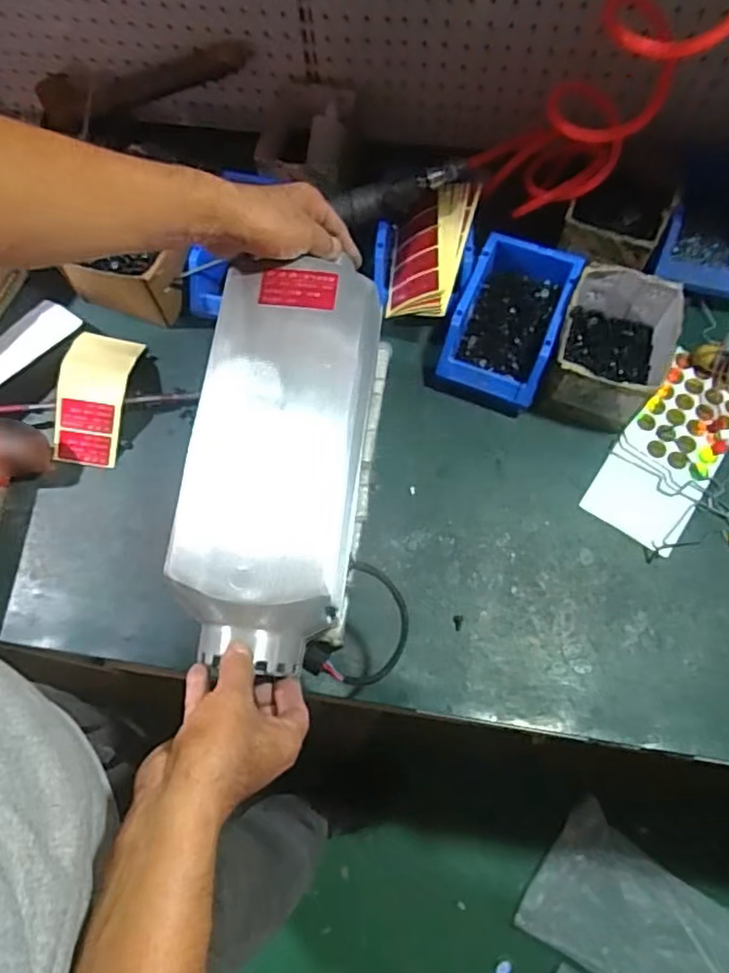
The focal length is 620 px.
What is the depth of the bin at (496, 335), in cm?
72.8
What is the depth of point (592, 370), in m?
0.65
